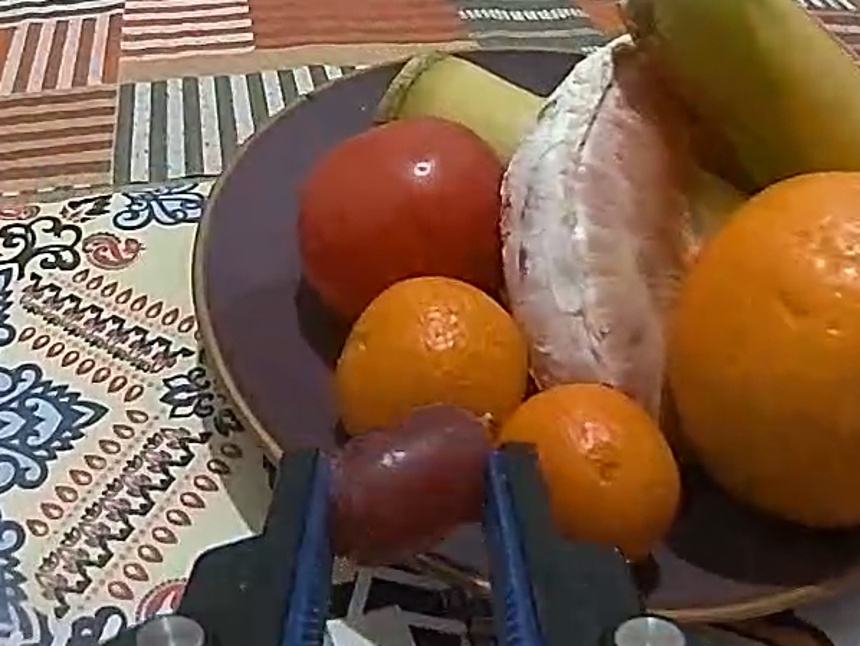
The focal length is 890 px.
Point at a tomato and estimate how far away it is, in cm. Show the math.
Position in the image: (400, 199)
Edge pixels: (298, 234), (499, 197)
Apparent span = √((499 - 298)² + (234 - 197)²) = 204 px
True span ≈ 4.2 cm
Distance from the camera = focal length · true span / apparent span = 890 · 4.2 / 204 = 18.3 cm
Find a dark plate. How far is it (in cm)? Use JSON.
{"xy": [728, 563], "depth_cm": 14.9}
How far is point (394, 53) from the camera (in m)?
0.700
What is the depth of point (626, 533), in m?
0.134
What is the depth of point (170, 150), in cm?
57.7
